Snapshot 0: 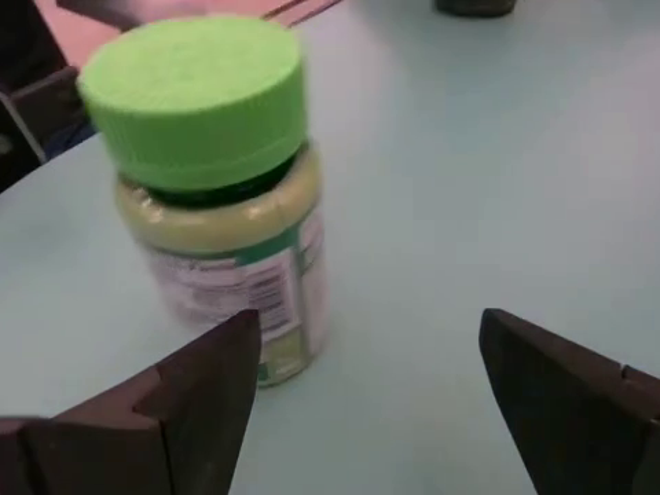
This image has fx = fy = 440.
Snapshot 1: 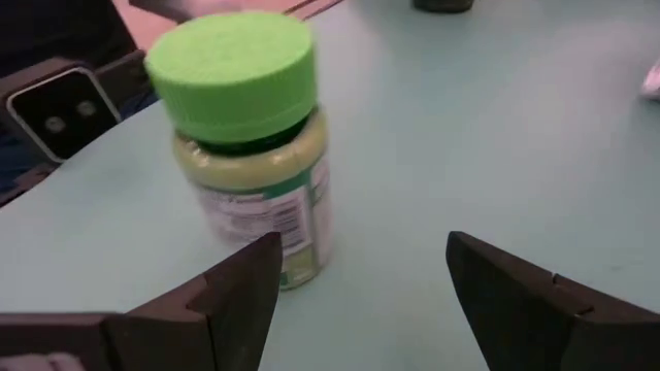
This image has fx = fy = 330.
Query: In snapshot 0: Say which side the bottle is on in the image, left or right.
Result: Left
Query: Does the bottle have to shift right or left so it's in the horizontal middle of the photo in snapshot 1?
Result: Right
